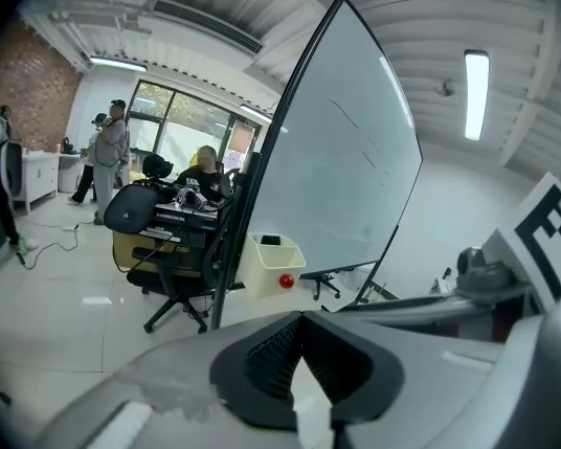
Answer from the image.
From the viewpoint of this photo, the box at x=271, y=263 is 358 mm away.
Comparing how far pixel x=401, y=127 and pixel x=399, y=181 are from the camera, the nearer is pixel x=401, y=127.
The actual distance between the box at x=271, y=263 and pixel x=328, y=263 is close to 305 mm.
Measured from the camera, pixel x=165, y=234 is 678 mm away.
